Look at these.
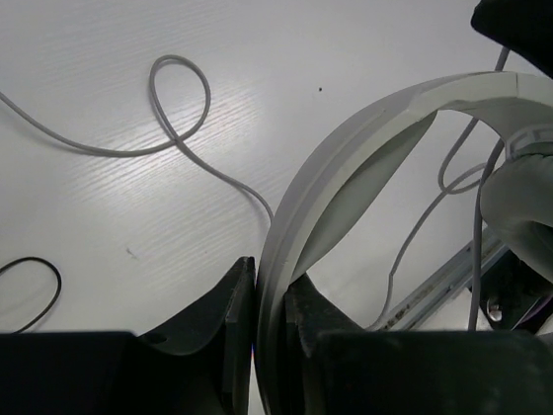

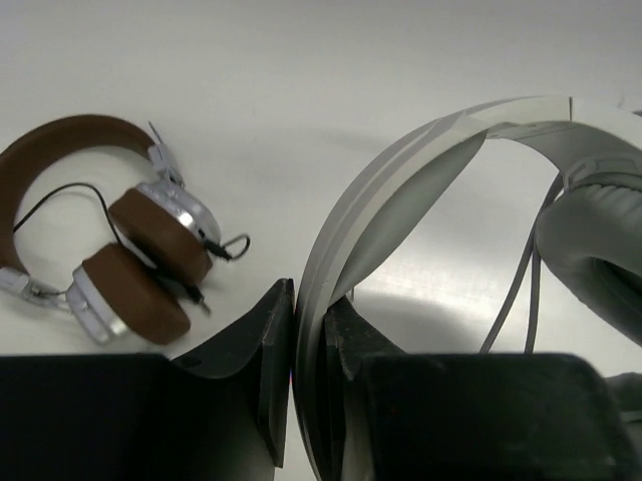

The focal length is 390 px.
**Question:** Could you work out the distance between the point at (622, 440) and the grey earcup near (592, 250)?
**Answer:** Close to 14.1 centimetres.

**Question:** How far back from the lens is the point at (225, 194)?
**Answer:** Roughly 33.1 centimetres from the viewpoint.

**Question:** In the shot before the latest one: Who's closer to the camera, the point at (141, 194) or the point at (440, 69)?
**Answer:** The point at (141, 194) is nearer the lens.

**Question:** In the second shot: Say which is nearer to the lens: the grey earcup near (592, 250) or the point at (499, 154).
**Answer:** It looks like the grey earcup near (592, 250) is nearer.

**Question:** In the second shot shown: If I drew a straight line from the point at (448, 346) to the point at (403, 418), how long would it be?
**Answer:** The distance is about 29.1 centimetres.

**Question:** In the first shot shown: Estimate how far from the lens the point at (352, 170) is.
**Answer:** Around 11.3 centimetres.

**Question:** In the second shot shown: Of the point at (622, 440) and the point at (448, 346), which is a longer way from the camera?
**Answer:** The more distant is the point at (448, 346).

